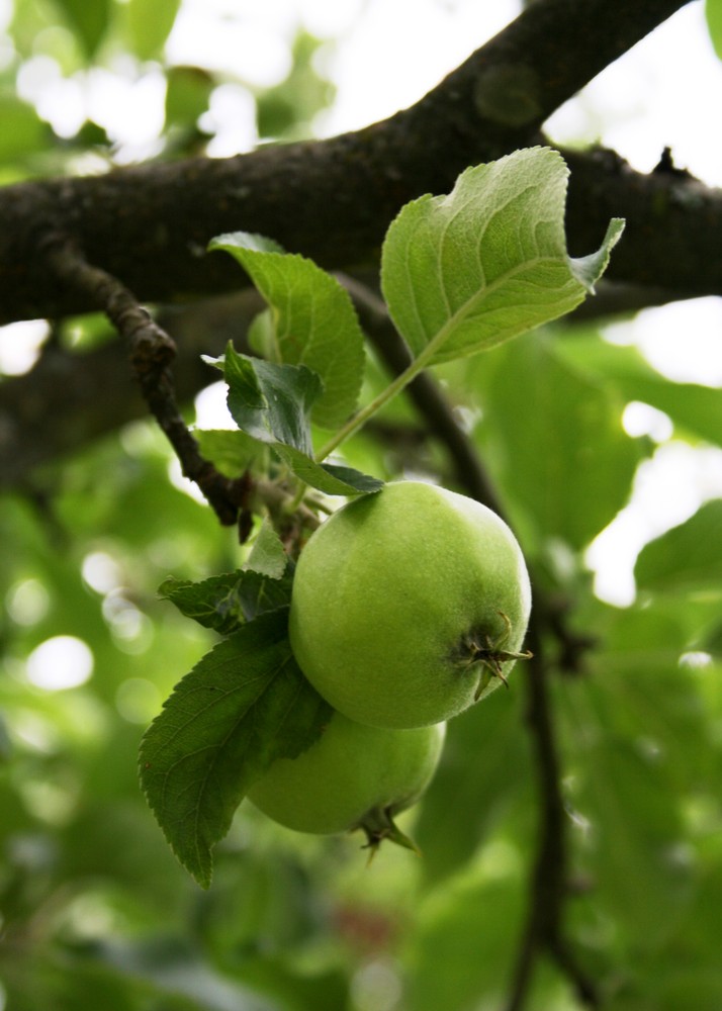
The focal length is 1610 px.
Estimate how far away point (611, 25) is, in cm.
35.2
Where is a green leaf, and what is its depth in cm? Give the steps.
Pixel: (227, 736)
Endpoints: (168, 841), (285, 615)
Span in pixels = √((285 - 168)² + (841 - 615)²) = 254 px
True span ≈ 5.0 cm
Distance from the camera = focal length · true span / span in pixels = 1610 · 5.0 / 254 = 31.7 cm
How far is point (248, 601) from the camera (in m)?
0.32
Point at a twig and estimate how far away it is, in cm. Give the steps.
Pixel: (149, 370)
Endpoints: (56, 235), (242, 528)
Span in pixels = √((242 - 56)² + (528 - 235)²) = 347 px
True span ≈ 7.3 cm
Distance from the camera = focal length · true span / span in pixels = 1610 · 7.3 / 347 = 33.9 cm
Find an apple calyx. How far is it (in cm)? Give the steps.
Pixel: (490, 655)
Endpoints: (474, 701), (508, 617)
Span in pixels = √((508 - 474)² + (701 - 617)²) = 91 px
True span ≈ 1.6 cm
Distance from the camera = focal length · true span / span in pixels = 1610 · 1.6 / 91 = 28.3 cm
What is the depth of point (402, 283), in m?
0.33
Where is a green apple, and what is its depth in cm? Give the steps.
Pixel: (410, 605)
Endpoints: (331, 704), (486, 510)
Span in pixels = √((486 - 331)² + (704 - 510)²) = 248 px
True span ≈ 4.5 cm
Distance from the camera = focal length · true span / span in pixels = 1610 · 4.5 / 248 = 29.2 cm
